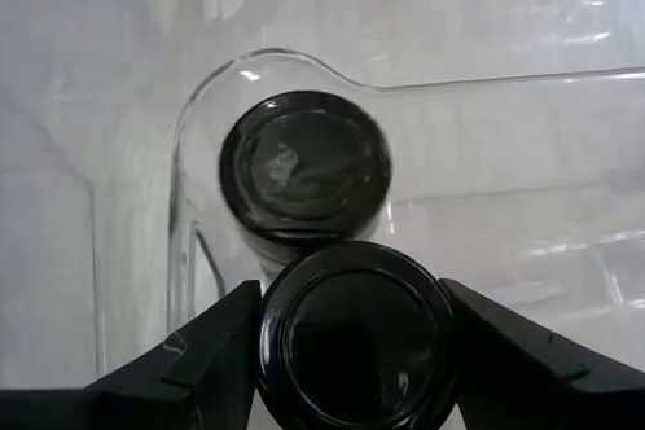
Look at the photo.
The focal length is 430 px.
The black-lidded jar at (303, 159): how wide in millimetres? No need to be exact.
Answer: 41
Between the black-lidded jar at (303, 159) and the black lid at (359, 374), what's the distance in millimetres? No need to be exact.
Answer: 52
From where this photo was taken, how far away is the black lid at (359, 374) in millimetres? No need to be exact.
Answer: 89
